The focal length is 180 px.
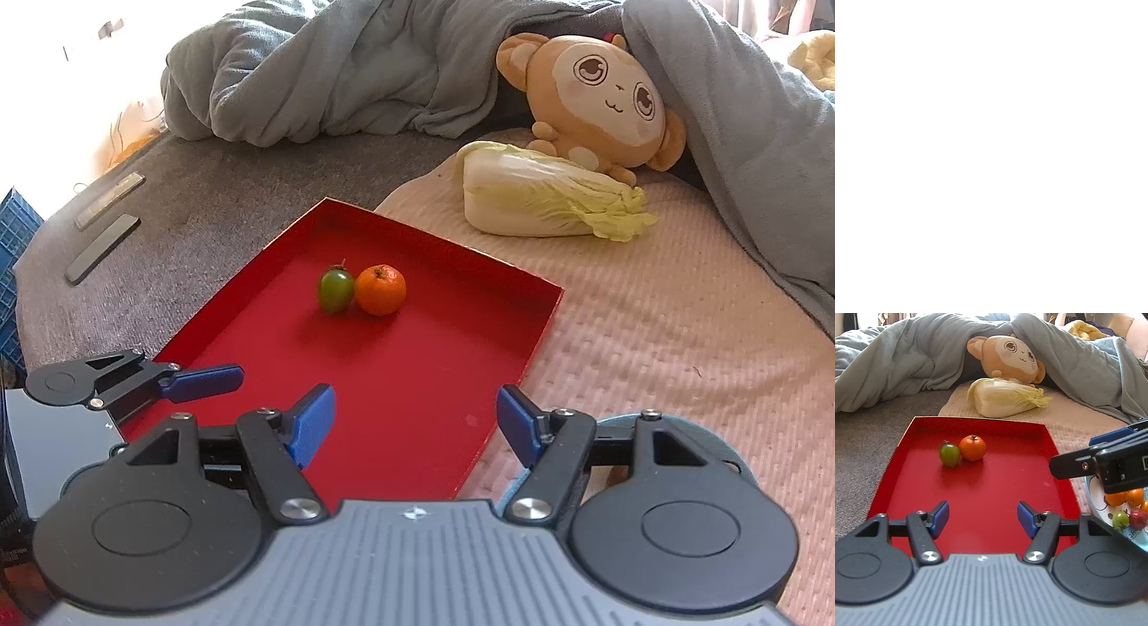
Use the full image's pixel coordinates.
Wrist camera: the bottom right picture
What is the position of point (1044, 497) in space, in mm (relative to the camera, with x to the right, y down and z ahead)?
(73, 39, 239)

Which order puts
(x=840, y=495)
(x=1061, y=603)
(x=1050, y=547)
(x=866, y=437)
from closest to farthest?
1. (x=1061, y=603)
2. (x=1050, y=547)
3. (x=840, y=495)
4. (x=866, y=437)

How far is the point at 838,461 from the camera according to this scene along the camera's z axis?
25.3cm

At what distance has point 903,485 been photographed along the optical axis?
22.7cm

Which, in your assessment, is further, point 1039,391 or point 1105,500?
point 1039,391

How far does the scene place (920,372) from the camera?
43.3 cm

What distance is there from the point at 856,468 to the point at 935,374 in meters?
0.350

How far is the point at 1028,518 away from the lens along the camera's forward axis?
114 millimetres

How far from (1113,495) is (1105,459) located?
20.4cm

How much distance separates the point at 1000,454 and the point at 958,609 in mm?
260

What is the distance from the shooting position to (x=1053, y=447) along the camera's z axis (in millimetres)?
273

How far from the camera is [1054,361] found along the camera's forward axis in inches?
17.13

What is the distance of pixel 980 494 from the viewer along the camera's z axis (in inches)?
9.17

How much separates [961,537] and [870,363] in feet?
1.436

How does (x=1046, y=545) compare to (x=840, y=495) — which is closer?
(x=1046, y=545)

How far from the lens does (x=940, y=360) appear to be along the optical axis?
16.63 inches

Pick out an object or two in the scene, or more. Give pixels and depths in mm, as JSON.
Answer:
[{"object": "green tomato", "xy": [949, 456], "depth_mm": 246}, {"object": "orange", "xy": [972, 448], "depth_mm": 256}]

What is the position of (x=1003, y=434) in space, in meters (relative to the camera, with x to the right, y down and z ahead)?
(0.021, -0.063, 0.318)
